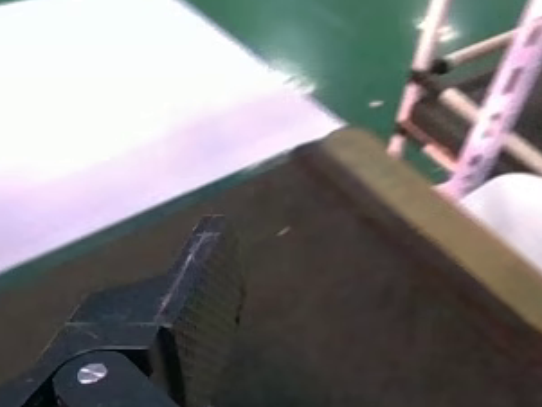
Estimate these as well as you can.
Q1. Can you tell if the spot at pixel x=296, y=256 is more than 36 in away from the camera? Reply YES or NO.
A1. NO

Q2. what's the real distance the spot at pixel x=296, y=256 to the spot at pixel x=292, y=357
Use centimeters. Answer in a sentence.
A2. A straight line from the spot at pixel x=296, y=256 to the spot at pixel x=292, y=357 would be 7.1 cm long.

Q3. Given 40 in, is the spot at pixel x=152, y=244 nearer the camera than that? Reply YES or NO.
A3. YES

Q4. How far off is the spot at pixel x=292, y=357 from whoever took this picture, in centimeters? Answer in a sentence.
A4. In camera coordinates, the spot at pixel x=292, y=357 has a depth of 44.8 cm.

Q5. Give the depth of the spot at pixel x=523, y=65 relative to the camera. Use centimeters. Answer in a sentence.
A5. Along the camera's viewing axis, the spot at pixel x=523, y=65 is 61.7 cm out.

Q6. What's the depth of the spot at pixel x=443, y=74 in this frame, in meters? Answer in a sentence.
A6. The depth of the spot at pixel x=443, y=74 is 1.353 m.

